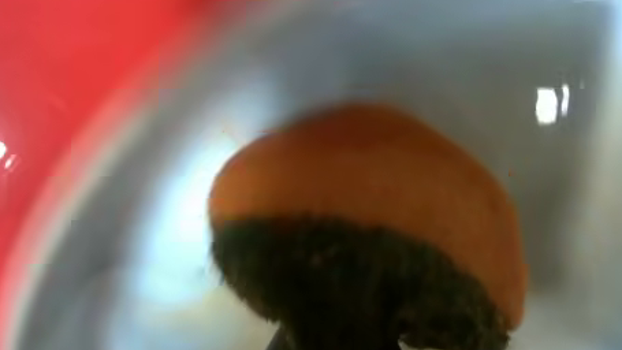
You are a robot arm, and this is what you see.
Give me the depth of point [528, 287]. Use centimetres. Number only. 9.7
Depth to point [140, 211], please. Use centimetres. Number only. 7.8
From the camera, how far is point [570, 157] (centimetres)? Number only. 8.0
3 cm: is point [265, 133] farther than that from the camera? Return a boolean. True
